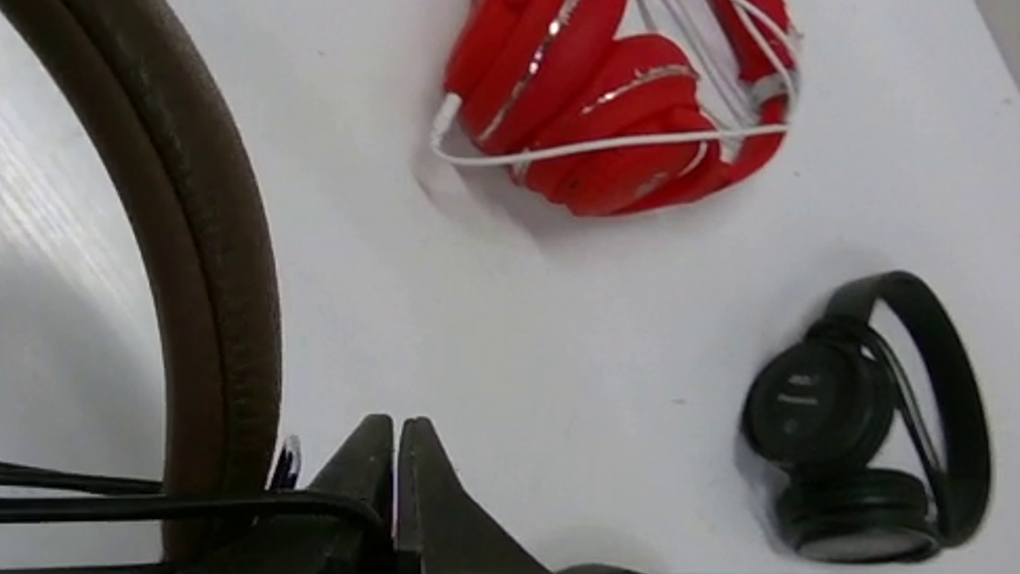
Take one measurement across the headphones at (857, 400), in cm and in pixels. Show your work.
Actual size ≈ 13.1 cm
Edges: (825, 310), (916, 559)
Size in the image = √((916 − 825)² + (559 − 310)²) = 265 px
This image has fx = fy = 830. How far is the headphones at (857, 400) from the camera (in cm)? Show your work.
Depth = focal length × actual size ÷ size in the image = 830 × 13.1 ÷ 265 = 41.0 cm
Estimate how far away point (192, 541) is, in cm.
10.8
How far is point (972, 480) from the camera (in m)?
0.462
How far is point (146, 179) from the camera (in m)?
0.093
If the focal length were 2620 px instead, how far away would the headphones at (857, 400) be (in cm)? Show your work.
Depth = focal length × actual size ÷ size in the image = 2620 × 13.1 ÷ 265 = 129.5 cm
